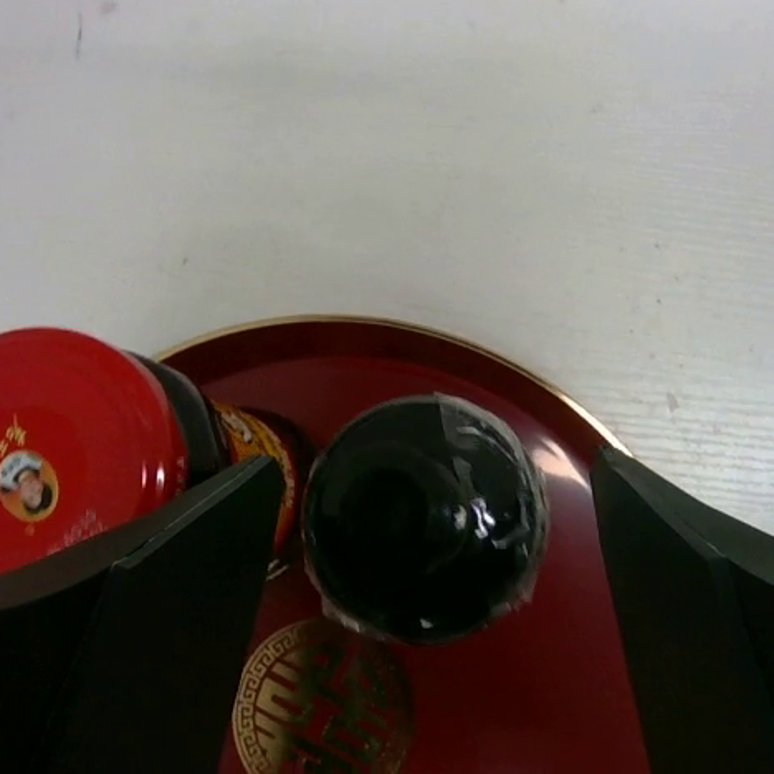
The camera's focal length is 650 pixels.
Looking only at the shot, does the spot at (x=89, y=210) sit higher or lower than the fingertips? Higher.
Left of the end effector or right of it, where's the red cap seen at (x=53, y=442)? Left.
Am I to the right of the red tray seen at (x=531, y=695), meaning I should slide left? No.
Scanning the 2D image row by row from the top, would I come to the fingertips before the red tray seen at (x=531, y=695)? Yes.
